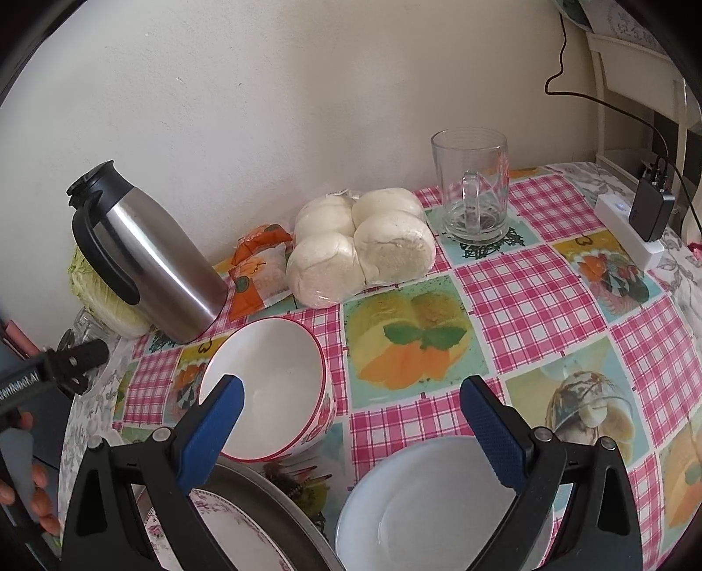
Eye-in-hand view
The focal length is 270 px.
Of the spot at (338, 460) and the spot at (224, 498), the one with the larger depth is the spot at (338, 460).
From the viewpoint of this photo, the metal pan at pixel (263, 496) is 126 millimetres away.
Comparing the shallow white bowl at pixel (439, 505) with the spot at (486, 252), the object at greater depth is the spot at (486, 252).
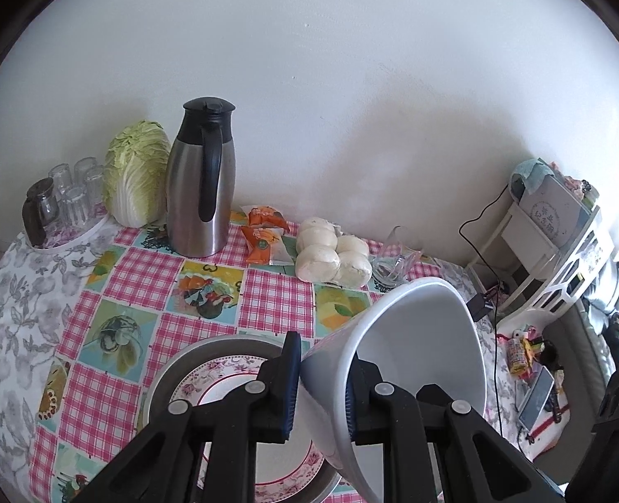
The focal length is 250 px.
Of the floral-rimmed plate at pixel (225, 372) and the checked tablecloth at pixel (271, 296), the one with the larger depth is the checked tablecloth.
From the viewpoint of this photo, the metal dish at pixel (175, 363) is 247 millimetres away.
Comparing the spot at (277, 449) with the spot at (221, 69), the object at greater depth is the spot at (221, 69).
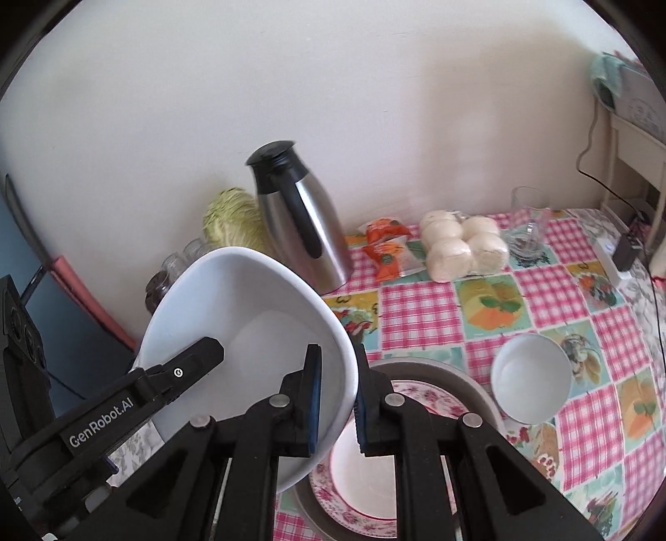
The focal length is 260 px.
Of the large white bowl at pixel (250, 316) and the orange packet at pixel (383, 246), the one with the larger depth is the orange packet.
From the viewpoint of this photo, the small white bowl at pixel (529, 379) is 233 millimetres away.
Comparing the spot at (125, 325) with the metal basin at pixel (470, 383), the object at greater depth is the spot at (125, 325).
